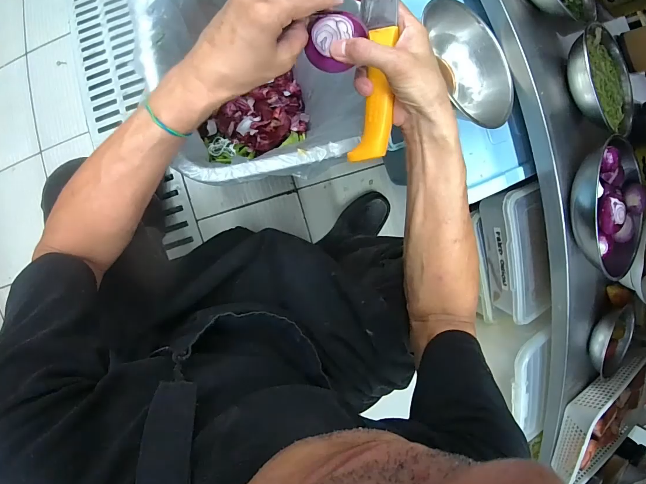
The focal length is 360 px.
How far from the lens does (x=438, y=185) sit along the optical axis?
32.8cm

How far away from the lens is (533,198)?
0.569 meters

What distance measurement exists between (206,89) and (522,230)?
55.9 centimetres

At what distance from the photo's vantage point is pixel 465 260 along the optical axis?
1.148 ft

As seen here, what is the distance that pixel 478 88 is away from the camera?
0.467 meters

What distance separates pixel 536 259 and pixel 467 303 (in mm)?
350

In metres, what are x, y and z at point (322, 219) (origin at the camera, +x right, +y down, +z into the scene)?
(-0.002, -0.056, 0.903)

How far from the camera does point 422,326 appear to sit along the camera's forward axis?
1.247 ft

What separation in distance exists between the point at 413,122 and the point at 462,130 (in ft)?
0.800

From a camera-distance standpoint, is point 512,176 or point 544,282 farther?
point 544,282

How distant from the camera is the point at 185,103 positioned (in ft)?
0.849

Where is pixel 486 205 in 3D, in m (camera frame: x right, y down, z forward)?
(0.313, -0.065, 0.632)

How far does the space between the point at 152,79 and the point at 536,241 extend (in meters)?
0.666

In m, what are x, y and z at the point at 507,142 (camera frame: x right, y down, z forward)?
(0.321, -0.162, 0.539)

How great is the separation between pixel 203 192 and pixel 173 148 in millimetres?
556

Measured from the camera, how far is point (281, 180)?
86.0 centimetres

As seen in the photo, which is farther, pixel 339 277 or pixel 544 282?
pixel 544 282

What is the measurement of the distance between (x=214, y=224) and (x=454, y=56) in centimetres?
64.3

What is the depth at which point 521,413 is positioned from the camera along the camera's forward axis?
23.67 inches

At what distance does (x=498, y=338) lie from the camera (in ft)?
2.242
